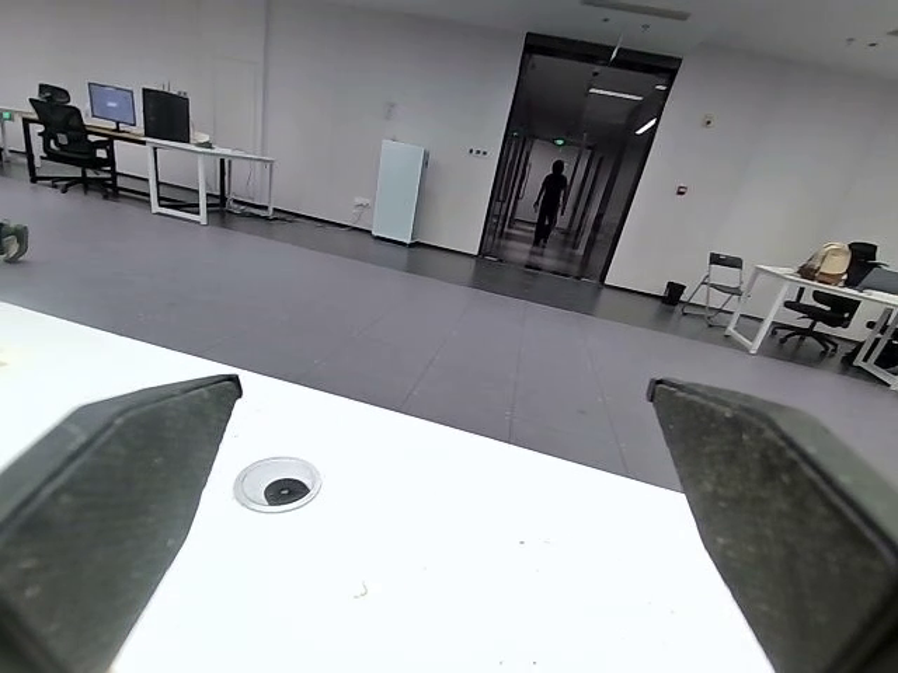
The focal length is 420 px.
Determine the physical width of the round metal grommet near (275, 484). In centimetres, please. Approximately 5.7 centimetres.
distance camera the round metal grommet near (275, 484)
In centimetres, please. Roughly 30.5 centimetres.
